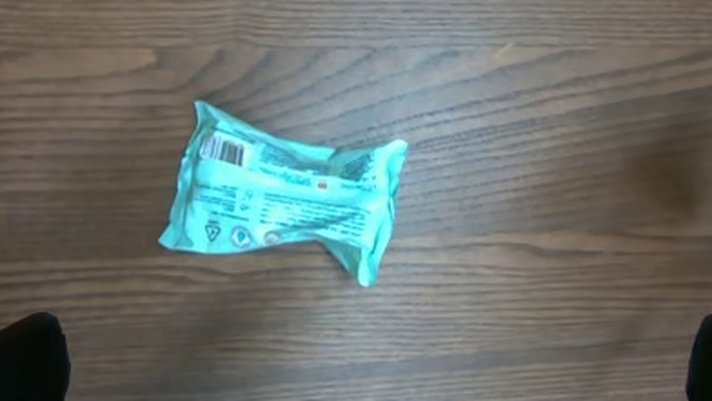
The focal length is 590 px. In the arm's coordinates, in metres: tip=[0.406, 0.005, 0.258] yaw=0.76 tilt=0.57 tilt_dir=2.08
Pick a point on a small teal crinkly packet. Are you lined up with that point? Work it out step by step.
Small teal crinkly packet: at (286, 191)
Going straight down, the gripper lands at: (299, 240)
Error right in the image ≈ -0.007 m
Error up in the image ≈ 0.027 m
Image right, in the arm's axes = (cos(yaw), sin(yaw)) = (cos(0.76), sin(0.76)) = (0.725, 0.689)
Image up, in the arm's axes = (-sin(yaw), cos(yaw)) = (-0.689, 0.725)
Move = error right × image right + error up × image up = -0.007 × (0.725, 0.689) + 0.027 × (-0.689, 0.725) = (-0.024, 0.015) m
Goal = tip + move = (0.406, 0.005) + (-0.024, 0.015) = (0.382, 0.020) m
Length of the move = √((-0.024)² + 0.015²) = 0.028 m
Lined up (within 0.02 m)? 0.028 ≥ 0.02, so no
